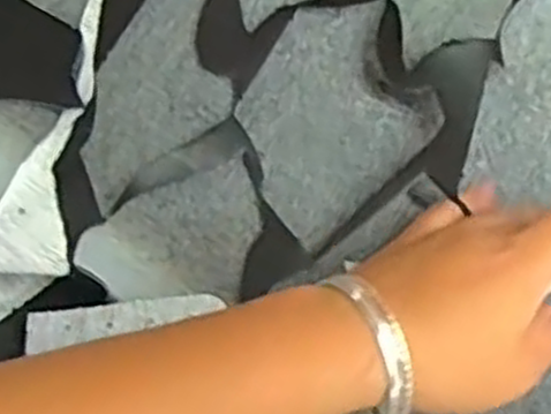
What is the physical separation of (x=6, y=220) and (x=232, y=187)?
117 millimetres

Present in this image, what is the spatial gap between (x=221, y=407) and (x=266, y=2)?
0.251 m

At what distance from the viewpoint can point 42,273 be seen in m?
0.439

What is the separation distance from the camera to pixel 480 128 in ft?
1.587

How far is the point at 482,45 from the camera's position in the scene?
46.8cm

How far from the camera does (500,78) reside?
492 millimetres

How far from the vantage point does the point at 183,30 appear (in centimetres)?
48.5

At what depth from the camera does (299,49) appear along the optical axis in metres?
0.487

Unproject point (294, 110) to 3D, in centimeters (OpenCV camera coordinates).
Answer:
(1.0, -5.2, 47.7)

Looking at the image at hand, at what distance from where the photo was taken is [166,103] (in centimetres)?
47.0

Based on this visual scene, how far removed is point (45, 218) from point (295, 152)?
134 millimetres

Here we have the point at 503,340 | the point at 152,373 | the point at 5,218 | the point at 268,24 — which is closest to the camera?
the point at 152,373

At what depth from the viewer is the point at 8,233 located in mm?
432

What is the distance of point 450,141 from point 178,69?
0.481ft

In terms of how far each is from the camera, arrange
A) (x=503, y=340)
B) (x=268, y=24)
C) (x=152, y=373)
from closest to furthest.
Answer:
(x=152, y=373) → (x=503, y=340) → (x=268, y=24)

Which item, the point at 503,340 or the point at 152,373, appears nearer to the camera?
the point at 152,373

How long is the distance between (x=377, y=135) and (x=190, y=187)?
10.3 cm

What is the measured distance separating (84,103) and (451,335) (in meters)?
0.217

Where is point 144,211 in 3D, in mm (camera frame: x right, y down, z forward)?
(-67, 2, 448)

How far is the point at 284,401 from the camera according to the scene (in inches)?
13.19

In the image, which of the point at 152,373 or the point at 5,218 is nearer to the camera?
the point at 152,373

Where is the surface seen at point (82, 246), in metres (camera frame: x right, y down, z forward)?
(-0.095, 0.020, 0.432)

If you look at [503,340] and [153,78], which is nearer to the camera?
[503,340]
